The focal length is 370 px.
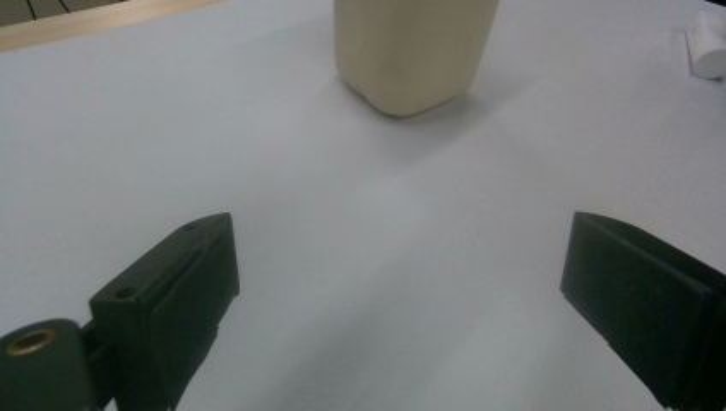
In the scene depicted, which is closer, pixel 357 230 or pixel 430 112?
pixel 357 230

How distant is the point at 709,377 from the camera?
60 millimetres

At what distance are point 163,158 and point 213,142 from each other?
0.094ft

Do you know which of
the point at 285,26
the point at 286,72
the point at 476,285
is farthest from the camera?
the point at 285,26

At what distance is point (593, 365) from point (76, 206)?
25.5 cm

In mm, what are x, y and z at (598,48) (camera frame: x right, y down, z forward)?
(210, -140, 329)

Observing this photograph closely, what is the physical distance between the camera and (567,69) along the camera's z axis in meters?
0.304

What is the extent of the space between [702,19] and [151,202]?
46.9 cm

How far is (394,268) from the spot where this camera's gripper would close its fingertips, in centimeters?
6.8

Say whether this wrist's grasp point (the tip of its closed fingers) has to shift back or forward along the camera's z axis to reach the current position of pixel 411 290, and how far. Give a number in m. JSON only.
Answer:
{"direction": "forward", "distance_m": 0.058}

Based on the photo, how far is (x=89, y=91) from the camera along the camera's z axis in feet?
0.810

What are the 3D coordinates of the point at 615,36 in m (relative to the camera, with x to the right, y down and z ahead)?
(0.238, -0.160, 0.347)

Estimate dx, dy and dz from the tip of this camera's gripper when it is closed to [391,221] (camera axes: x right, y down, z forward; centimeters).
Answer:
(0.5, 0.1, 8.1)

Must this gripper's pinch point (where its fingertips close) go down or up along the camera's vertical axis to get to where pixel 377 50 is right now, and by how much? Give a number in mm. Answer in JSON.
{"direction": "up", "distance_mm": 96}

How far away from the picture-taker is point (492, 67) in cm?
29.8

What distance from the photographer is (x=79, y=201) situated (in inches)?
7.51

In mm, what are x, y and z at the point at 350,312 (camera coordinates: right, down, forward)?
(-6, 47, 163)

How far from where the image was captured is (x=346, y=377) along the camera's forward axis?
146 mm

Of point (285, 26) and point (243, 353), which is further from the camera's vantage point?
point (285, 26)

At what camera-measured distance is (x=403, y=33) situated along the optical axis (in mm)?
196

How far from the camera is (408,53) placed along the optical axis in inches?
8.06

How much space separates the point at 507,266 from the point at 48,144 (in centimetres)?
26.4

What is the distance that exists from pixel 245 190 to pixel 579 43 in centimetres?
32.2

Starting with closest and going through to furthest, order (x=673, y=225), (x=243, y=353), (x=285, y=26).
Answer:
(x=243, y=353)
(x=673, y=225)
(x=285, y=26)

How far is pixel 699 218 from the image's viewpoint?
21.0cm

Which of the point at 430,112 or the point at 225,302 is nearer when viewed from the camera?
the point at 225,302

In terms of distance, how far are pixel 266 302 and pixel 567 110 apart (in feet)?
0.800
